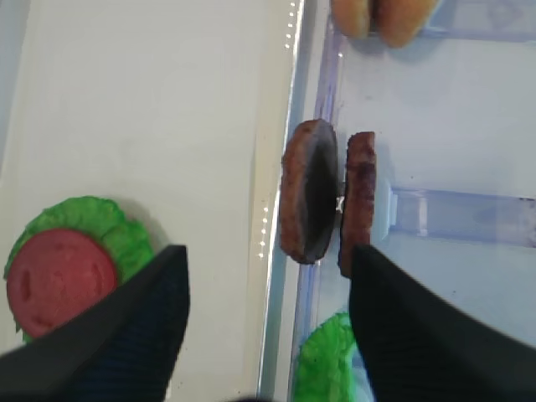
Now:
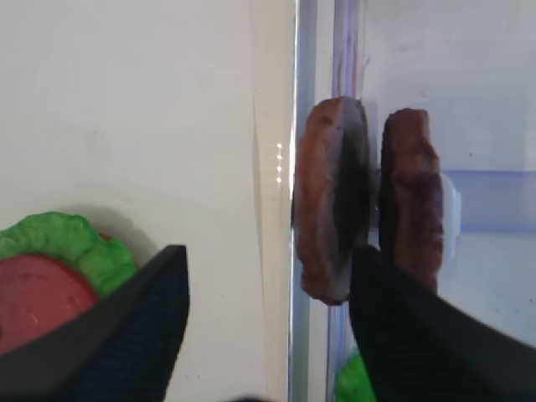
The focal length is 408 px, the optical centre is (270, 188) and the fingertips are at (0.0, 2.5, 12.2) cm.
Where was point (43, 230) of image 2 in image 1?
[79, 210]
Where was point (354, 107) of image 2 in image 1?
[328, 129]
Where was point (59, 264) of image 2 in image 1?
[88, 238]
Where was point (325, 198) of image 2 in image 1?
[301, 177]
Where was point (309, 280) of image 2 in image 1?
[285, 238]
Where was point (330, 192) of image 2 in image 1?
[305, 174]
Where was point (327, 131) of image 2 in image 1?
[306, 136]
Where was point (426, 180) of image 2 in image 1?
[366, 166]
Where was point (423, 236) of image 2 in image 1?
[361, 201]
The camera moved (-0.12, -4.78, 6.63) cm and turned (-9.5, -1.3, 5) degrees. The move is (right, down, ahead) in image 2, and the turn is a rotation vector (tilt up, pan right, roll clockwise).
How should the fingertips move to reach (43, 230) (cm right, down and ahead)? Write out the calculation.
In image 1: (79, 210)
Lens distortion: small
Corrected for the turn = (79, 210) rotated by (9.5, 1.3, -5) degrees = (90, 158)
Disparity in y = 158 - 230 = -72 px
Pixels from centre = 158 - 188 = -30 px
Depth = (focal length · move down - pixels from centre · move ahead) / disparity = (408 · (-4.78) - (-30) · 6.63) / (-72) = (-1950.24 - (-198.9)) / (-72) = -1751.34 / (-72) = 24.3 cm
Right of the camera = (x - centre x) · depth / focal length = (43 - 270) · 24.3 / 408 = -13.5 cm
Down from the camera = (y - centre y) · depth / focal length = (230 - 188) · 24.3 / 408 = 2.5 cm
Offset = (right, down, depth) - fingertips = (-13.5, 2.5, 24.3) - (0.0, 2.5, 12.2) = (-13.5, 0.0, 12.1) cm
Would the fingertips close on that exact spot? no
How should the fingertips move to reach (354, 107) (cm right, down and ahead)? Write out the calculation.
In image 1: (328, 129)
Lens distortion: small
Corrected for the turn = (328, 129) rotated by (9.5, 1.3, -5) degrees = (331, 52)
Disparity in y = 52 - 107 = -55 px
Pixels from centre = 52 - 188 = -136 px
Depth = (focal length · move down - pixels from centre · move ahead) / disparity = (408 · (-4.78) - (-136) · 6.63) / (-55) = (-1950.24 - (-901.68)) / (-55) = -1048.56 / (-55) = 19.1 cm
Right of the camera = (x - centre x) · depth / focal length = (354 - 270) · 19.1 / 408 = 3.9 cm
Down from the camera = (y - centre y) · depth / focal length = (107 - 188) · 19.1 / 408 = -3.8 cm
Offset = (right, down, depth) - fingertips = (3.9, -3.8, 19.1) - (0.0, 2.5, 12.2) = (3.9, -6.3, 6.9) cm
Would the fingertips close on that exact spot? no
